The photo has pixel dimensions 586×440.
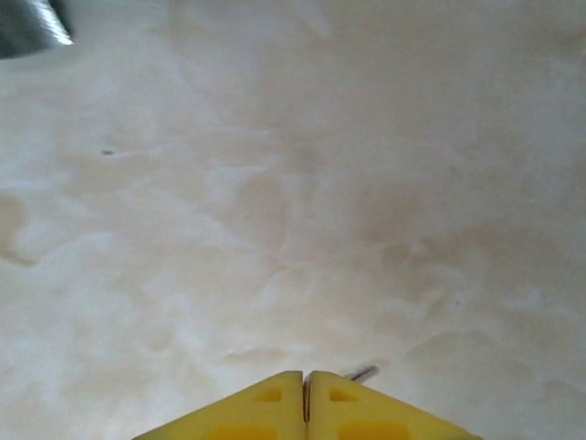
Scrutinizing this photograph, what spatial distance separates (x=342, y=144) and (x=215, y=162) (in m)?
0.045

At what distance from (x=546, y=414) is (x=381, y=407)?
0.364ft

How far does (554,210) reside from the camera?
14.9 cm

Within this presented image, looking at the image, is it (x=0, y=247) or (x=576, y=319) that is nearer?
(x=576, y=319)

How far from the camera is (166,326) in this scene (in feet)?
0.537

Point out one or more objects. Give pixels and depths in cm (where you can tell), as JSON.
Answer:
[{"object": "padlock", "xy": [5, 1], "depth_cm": 14.4}, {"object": "key", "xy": [363, 373]}]

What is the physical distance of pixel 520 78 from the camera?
150 millimetres

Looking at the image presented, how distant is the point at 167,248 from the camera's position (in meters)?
0.163

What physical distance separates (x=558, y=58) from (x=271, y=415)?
147 mm

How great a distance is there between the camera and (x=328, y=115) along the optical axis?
15.6 cm

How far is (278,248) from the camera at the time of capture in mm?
159

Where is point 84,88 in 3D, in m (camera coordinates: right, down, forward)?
(-0.076, -0.048, 0.165)

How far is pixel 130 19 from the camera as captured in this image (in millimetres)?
163

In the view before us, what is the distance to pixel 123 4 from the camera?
163 mm

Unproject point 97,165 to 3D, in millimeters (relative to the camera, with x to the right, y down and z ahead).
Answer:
(-71, -20, 165)

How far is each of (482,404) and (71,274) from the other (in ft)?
0.504
